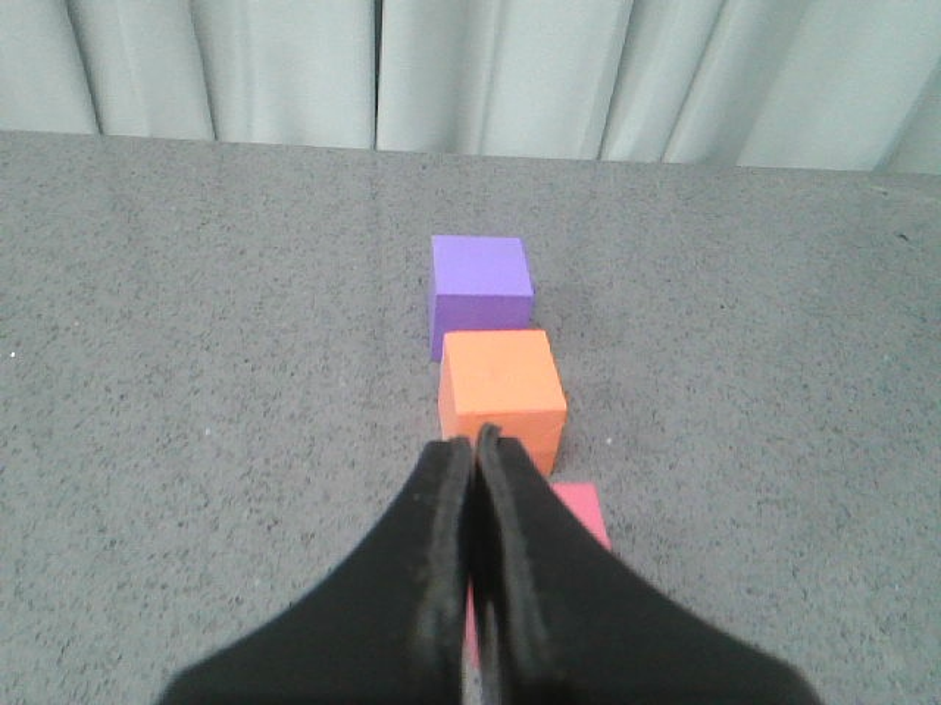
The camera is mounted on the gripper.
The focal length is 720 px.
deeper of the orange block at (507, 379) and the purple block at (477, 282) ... purple block
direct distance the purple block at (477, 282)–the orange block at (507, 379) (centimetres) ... 8.3
